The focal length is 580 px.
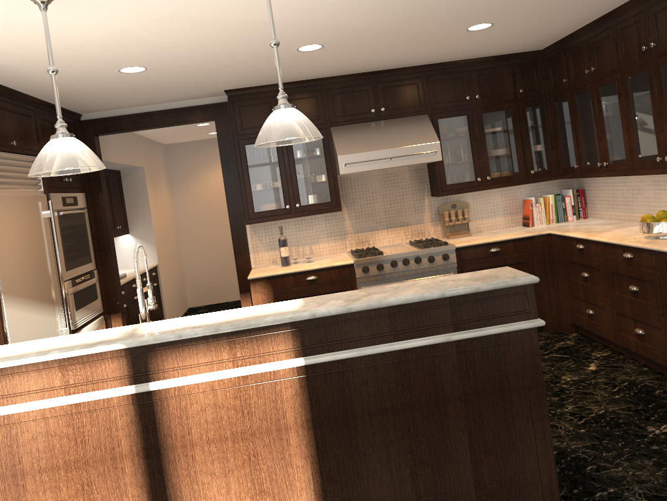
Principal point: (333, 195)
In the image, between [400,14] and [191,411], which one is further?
[400,14]

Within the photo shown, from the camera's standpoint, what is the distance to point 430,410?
240 centimetres

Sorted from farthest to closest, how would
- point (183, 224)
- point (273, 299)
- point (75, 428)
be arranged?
point (183, 224) → point (273, 299) → point (75, 428)

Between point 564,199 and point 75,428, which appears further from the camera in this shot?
point 564,199

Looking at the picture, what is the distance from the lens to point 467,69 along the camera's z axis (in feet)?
17.9

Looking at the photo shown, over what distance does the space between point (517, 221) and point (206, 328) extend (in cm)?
424

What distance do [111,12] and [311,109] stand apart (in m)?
2.67

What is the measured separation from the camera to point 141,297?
2728mm

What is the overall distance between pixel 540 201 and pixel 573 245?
35.9 inches

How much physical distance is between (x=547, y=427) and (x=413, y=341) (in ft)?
2.27

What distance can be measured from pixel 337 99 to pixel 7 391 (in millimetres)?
3772

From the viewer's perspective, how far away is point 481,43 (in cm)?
483

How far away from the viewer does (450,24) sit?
405cm

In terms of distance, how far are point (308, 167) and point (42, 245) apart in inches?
90.8

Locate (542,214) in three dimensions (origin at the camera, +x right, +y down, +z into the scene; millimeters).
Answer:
(2056, 185, 5646)

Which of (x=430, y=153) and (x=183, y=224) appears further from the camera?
(x=183, y=224)

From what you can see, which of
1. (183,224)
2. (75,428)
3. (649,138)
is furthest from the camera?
(183,224)

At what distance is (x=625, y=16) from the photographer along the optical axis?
418 centimetres

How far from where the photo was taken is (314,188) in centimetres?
537

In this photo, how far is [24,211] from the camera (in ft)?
13.3

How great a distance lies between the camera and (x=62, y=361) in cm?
228

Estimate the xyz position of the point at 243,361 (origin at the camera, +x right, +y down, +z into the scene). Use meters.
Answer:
(-0.36, 0.67, 2.33)

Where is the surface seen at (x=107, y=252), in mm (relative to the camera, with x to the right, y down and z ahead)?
(-2168, 542, 5509)
